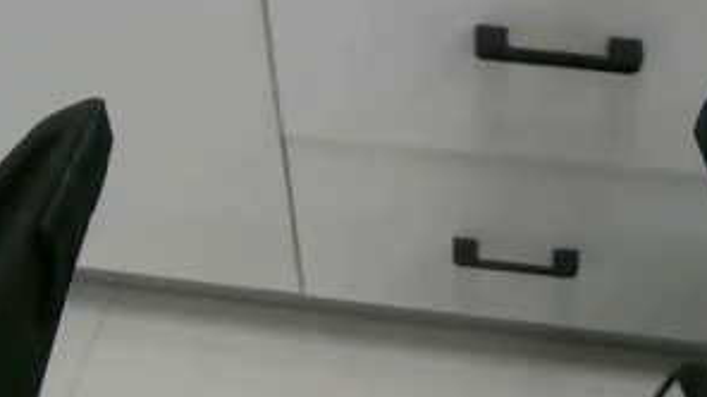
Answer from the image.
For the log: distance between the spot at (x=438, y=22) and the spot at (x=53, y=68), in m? approximately 0.285 m
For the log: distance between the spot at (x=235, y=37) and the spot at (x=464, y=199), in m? approximately 0.217 m
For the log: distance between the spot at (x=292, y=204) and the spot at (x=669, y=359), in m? approximately 0.416 m
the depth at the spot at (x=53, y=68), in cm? approximately 56.7 cm
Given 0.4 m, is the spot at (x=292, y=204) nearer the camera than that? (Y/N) N
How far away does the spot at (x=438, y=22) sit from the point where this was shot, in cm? approximately 49.3 cm
